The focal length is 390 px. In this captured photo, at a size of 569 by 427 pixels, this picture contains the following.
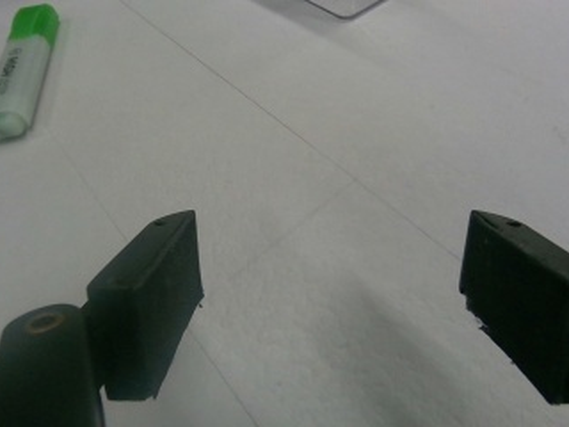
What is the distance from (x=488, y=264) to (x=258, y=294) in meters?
0.09

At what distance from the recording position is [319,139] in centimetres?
18.8

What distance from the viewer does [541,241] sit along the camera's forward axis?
79 millimetres

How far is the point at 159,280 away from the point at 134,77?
19.2cm

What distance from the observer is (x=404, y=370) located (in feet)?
0.42

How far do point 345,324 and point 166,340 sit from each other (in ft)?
0.25

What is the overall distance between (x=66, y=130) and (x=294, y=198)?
0.13m

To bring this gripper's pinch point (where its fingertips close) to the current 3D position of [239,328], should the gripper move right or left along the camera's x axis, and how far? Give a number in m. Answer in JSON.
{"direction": "left", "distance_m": 0.029}

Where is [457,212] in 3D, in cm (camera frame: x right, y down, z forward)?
(7.2, 0.0, 15.8)

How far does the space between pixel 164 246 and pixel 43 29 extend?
0.25m

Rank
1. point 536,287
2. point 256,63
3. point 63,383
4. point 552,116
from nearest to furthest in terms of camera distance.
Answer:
point 63,383 < point 536,287 < point 552,116 < point 256,63

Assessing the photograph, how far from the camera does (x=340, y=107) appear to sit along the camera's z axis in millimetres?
199

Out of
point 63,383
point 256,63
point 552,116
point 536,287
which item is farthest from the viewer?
point 256,63

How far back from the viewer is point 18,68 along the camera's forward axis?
0.733ft

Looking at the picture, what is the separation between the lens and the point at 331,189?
17.1cm

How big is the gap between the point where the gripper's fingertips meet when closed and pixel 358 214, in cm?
5.4

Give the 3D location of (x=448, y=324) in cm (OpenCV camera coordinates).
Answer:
(5.8, 3.9, 13.4)

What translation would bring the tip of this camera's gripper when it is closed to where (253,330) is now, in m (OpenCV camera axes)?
(-0.023, 0.033, 0.027)

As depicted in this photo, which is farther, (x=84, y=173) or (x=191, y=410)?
(x=84, y=173)

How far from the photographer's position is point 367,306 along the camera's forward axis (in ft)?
0.46

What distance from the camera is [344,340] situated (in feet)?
0.44

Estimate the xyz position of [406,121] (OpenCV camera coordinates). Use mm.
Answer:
(60, -45, 189)

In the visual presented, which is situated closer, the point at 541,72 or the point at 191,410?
the point at 191,410

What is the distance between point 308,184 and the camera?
0.17 meters

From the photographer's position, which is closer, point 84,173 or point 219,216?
point 219,216

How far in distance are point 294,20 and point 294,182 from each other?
133mm

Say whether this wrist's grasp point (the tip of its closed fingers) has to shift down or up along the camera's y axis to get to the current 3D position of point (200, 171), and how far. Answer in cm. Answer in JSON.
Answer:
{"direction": "up", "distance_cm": 2.8}
